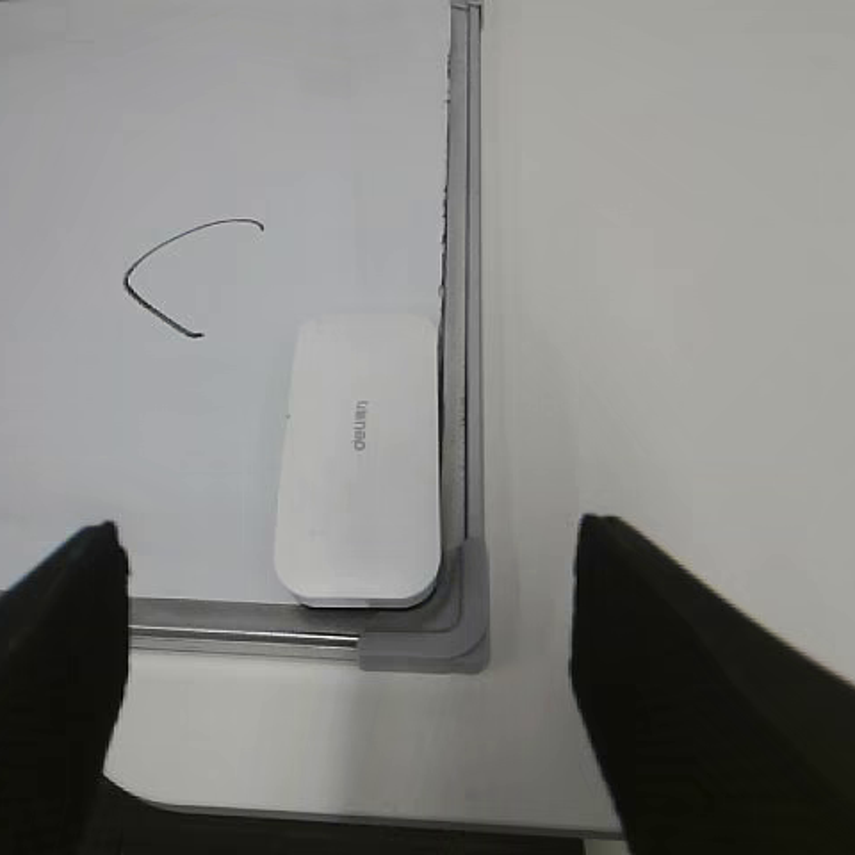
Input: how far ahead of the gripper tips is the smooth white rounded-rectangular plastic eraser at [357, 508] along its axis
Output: Around 7.1 inches to go.
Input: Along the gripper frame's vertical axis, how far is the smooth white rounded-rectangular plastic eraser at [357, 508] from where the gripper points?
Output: It's 4.0 inches down.
